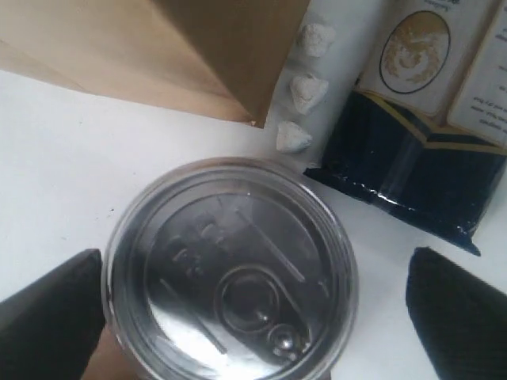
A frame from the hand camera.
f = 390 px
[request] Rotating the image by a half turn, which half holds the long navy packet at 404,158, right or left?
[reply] left
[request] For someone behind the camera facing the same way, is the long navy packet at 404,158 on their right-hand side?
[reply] yes
